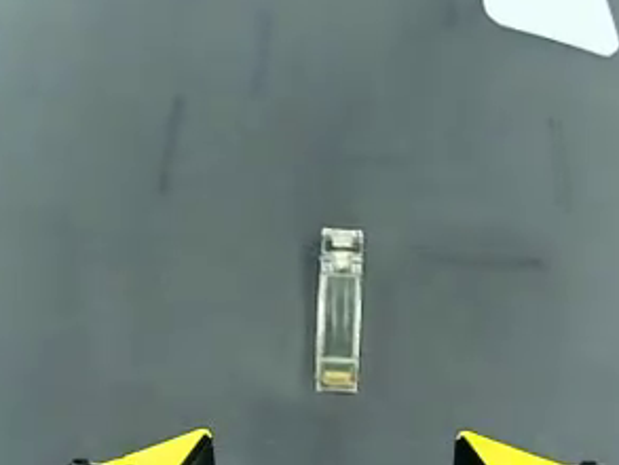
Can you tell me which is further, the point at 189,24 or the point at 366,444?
the point at 189,24

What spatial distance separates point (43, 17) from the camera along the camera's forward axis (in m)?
0.184

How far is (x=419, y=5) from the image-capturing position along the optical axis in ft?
0.617

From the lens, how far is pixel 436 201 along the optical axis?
16.7cm

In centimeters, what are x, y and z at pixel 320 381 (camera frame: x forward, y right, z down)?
(15.1, 0.3, 5.2)

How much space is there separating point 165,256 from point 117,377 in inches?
1.94

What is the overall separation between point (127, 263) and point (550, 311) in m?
0.167

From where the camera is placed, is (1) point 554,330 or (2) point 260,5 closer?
(1) point 554,330

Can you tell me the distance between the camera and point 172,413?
0.484 ft

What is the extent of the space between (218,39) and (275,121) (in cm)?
5.0

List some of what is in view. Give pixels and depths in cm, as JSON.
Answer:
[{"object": "optical module", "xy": [336, 311], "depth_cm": 15.5}]

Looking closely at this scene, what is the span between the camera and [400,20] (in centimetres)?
18.5

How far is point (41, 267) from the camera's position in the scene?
0.157 m

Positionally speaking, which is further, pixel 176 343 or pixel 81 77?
pixel 81 77

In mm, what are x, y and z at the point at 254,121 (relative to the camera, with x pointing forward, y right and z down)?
(172, -22, -44)

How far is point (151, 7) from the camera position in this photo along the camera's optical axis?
18.4cm

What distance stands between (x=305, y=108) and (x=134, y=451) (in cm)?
14.8

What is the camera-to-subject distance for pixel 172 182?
16.6 cm
